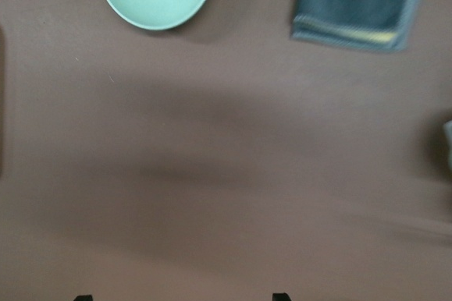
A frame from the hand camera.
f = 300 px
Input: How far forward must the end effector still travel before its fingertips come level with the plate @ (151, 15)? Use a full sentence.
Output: Projected onto the approach axis, the distance from the fingertips to the plate @ (151, 15) comes to 22.9 cm.
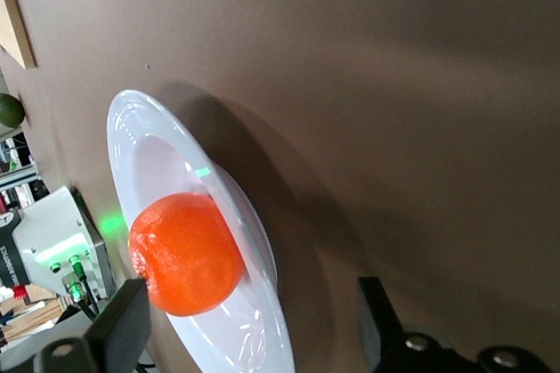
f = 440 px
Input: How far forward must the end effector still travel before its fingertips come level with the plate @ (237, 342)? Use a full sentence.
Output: Projected onto the approach axis, the distance from the fingertips to the plate @ (237, 342) comes to 11.6 cm.
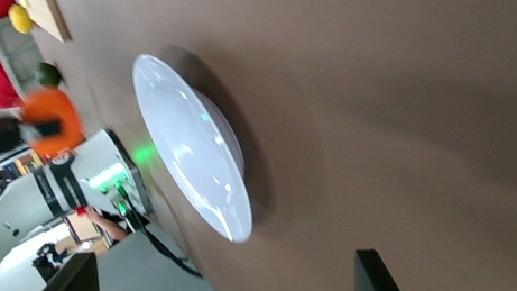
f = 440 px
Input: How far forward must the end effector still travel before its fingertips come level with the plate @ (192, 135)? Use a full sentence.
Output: Projected onto the approach axis, the distance from the fingertips to the plate @ (192, 135) comes to 32.8 cm.
